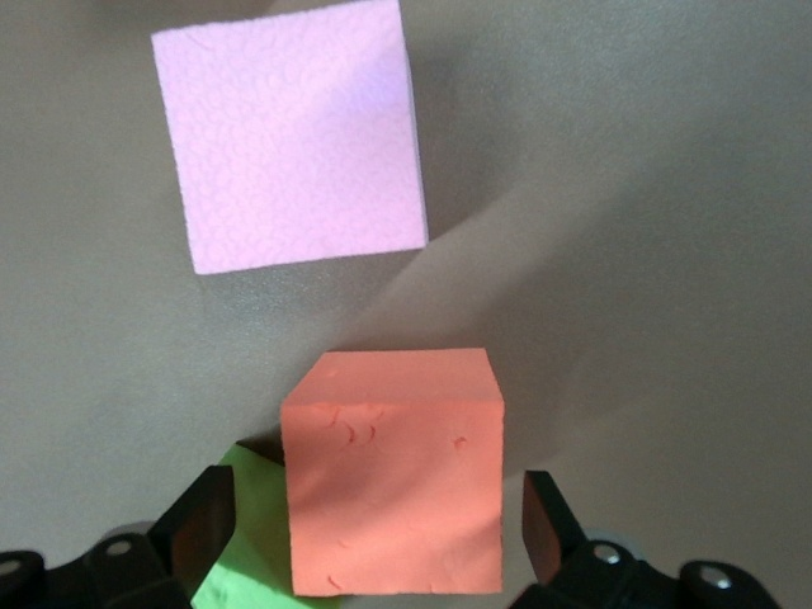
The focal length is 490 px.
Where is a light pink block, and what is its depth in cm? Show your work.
Pixel: (292, 114)
Edges: (175, 156), (413, 120)
Apparent span = sqrt((413 - 175)^2 + (156 - 120)^2) = 241 px
True span ≈ 6.0 cm
Distance from the camera = focal length * true span / apparent span = 490 * 6.0 / 241 = 12.2 cm
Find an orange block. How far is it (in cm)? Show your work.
Pixel: (393, 432)
Edges: (286, 474), (501, 470)
Apparent span = sqrt((501 - 286)^2 + (474 - 470)^2) = 215 px
True span ≈ 6.0 cm
Distance from the camera = focal length * true span / apparent span = 490 * 6.0 / 215 = 13.7 cm
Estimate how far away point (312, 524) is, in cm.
14.0
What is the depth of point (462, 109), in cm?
17.5
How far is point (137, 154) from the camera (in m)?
0.183
